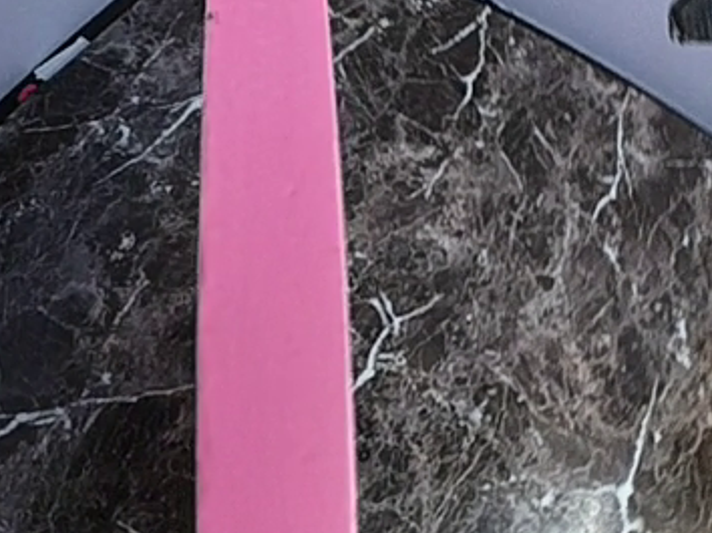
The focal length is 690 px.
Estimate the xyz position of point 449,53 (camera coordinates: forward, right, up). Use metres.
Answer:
(0.662, 0.096, 0.210)

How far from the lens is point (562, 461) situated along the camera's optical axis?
1.572 ft

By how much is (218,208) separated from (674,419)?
52.3cm

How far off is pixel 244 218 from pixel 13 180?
49.7cm

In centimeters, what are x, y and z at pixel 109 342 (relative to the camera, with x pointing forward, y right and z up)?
(46.0, -17.2, -5.3)

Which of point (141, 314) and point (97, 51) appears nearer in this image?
point (141, 314)

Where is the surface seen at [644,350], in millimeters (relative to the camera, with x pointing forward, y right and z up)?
(538, 241, -66)

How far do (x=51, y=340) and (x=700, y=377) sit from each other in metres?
0.519

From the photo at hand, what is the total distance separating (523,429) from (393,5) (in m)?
0.442

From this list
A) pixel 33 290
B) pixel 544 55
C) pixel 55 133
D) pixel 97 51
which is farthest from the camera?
pixel 544 55

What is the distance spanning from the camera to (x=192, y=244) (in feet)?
1.666

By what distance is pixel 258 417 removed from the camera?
81mm

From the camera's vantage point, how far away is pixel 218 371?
8.3 centimetres

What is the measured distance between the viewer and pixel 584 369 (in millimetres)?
519

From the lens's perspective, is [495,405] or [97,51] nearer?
[495,405]

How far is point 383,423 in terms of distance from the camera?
18.47 inches

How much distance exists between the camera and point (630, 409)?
1.672 feet

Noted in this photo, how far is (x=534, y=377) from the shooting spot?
0.508 metres

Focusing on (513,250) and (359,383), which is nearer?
(359,383)

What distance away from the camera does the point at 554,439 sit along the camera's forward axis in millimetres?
486

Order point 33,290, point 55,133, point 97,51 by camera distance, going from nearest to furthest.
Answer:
point 33,290 < point 55,133 < point 97,51

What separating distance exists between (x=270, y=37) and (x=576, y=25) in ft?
2.375

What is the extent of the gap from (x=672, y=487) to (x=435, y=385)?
0.211 metres
